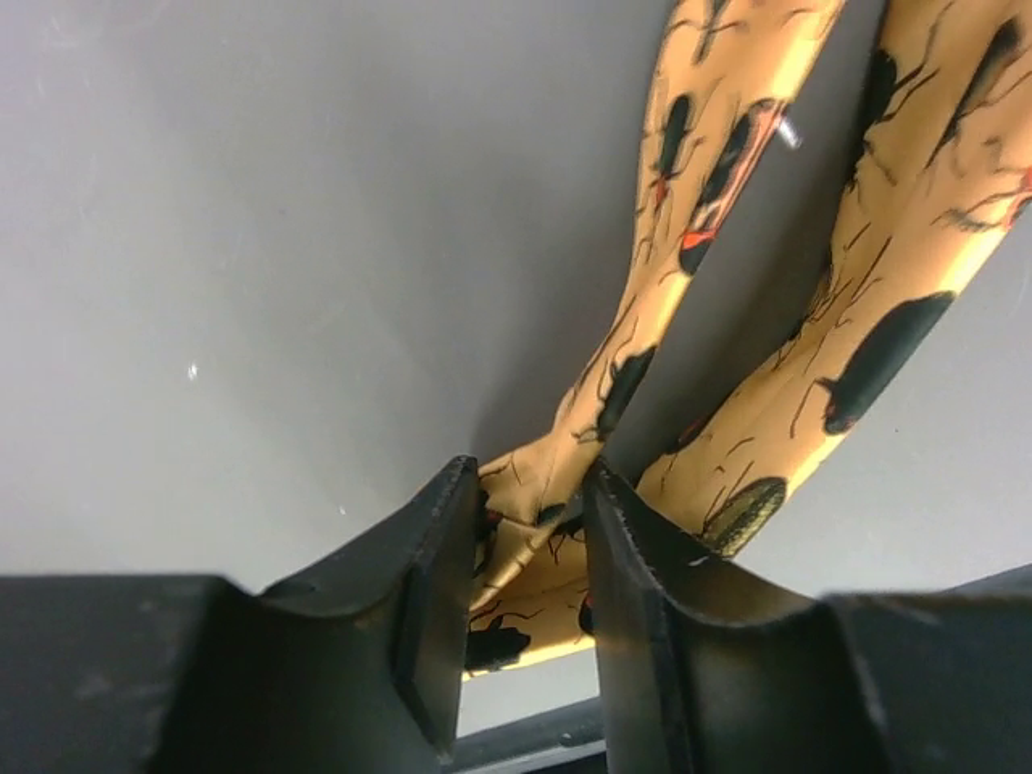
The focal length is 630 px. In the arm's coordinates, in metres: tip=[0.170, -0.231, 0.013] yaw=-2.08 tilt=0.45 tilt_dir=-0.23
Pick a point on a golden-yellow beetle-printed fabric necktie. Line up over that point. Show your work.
Golden-yellow beetle-printed fabric necktie: pixel (937, 176)
Where the gripper would land: (528, 469)
Error right in the image ≈ 0.066 m
Error up in the image ≈ 0.069 m
Image right, in the arm's axes = (cos(yaw), sin(yaw)) = (cos(-2.08), sin(-2.08)) = (-0.487, -0.873)
Image up, in the arm's axes = (-sin(yaw), cos(yaw)) = (0.873, -0.487)
Move = error right × image right + error up × image up = 0.066 × (-0.487, -0.873) + 0.069 × (0.873, -0.487) = (0.028, -0.091) m
New position = tip + move = (0.170, -0.231) + (0.028, -0.091) = (0.198, -0.322) m
Length of the move = √(0.028² + (-0.091)²) = 0.095 m
Lined up before the move (within 0.02 m)? 0.095 ≥ 0.02, so no
